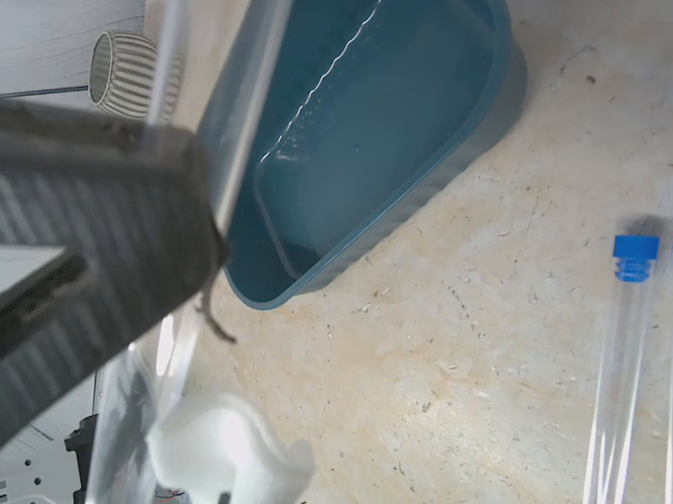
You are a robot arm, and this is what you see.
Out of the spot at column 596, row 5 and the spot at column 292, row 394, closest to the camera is the spot at column 596, row 5.
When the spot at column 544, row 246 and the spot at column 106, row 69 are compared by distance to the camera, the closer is the spot at column 544, row 246.
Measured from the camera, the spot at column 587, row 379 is 24.8 centimeters away.
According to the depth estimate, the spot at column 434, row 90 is 29.4 centimeters from the camera.
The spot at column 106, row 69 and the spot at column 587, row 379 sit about 54.9 centimeters from each other.
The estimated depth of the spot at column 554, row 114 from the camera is 25.7 centimeters.
